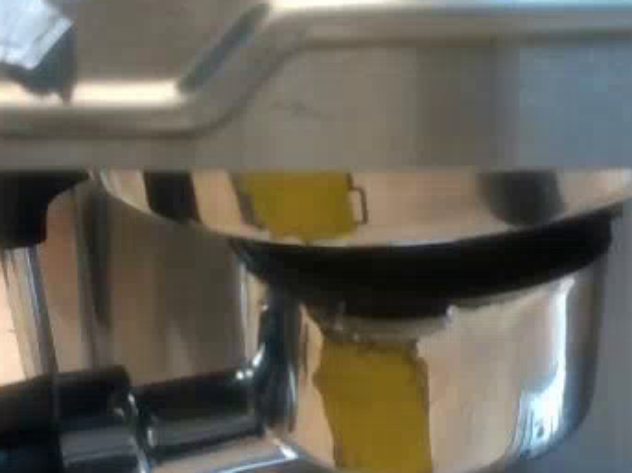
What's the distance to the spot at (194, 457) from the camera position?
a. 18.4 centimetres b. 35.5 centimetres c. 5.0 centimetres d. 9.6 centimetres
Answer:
a. 18.4 centimetres
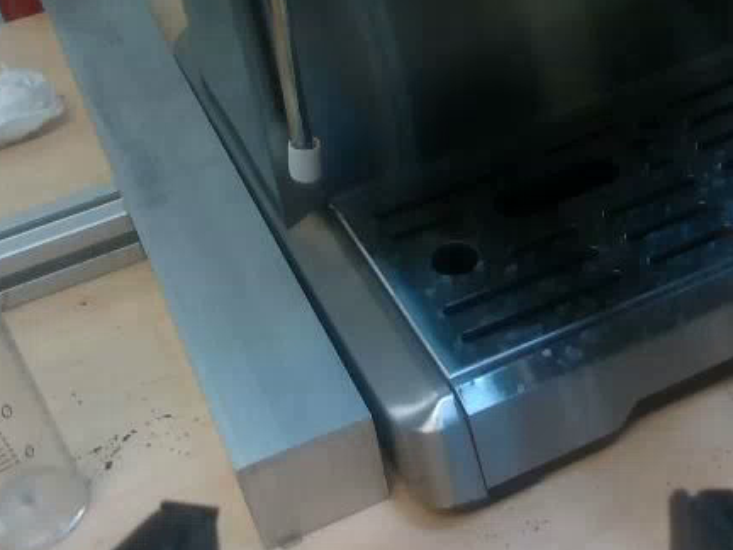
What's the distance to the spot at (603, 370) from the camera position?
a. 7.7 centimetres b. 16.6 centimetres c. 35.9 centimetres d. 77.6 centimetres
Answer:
c. 35.9 centimetres
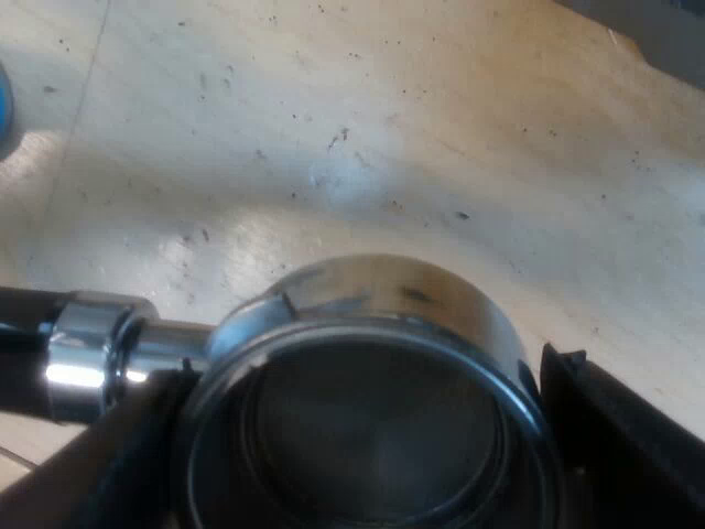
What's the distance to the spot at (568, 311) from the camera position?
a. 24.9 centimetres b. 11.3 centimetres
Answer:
a. 24.9 centimetres
